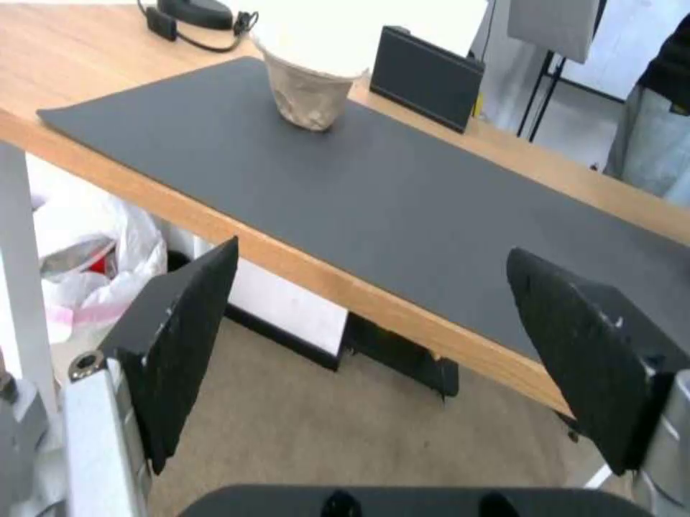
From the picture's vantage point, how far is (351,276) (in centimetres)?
27.9

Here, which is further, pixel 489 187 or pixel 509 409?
pixel 509 409

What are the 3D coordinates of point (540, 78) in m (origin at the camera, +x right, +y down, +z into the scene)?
(1.333, -0.925, 2.354)

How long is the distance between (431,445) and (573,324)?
3.815 ft

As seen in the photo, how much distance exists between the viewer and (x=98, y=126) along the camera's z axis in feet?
1.05

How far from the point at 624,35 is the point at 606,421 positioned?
3.19 meters

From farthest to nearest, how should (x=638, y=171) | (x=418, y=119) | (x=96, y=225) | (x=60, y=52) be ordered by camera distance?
(x=638, y=171) > (x=96, y=225) > (x=418, y=119) > (x=60, y=52)

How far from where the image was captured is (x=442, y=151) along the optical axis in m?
0.55

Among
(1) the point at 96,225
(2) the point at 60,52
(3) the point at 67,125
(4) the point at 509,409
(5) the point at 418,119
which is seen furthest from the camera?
(4) the point at 509,409

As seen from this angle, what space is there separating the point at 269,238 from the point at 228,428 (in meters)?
0.87

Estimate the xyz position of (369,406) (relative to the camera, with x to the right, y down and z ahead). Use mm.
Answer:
(86, 375, 1189)

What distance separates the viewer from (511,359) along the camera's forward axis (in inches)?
10.43

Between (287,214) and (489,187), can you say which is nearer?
(287,214)

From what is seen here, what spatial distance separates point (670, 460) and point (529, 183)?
0.55 meters

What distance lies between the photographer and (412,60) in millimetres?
657

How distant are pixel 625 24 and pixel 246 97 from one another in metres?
2.98

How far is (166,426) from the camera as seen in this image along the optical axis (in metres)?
0.09

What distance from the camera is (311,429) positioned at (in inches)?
42.45

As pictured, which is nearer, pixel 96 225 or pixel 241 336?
pixel 96 225

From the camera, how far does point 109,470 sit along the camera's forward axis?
6.1 centimetres

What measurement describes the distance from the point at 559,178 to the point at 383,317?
20.45 inches

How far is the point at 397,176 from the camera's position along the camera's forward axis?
16.92 inches

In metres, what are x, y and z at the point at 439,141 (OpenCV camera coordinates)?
(0.158, -0.148, 0.577)
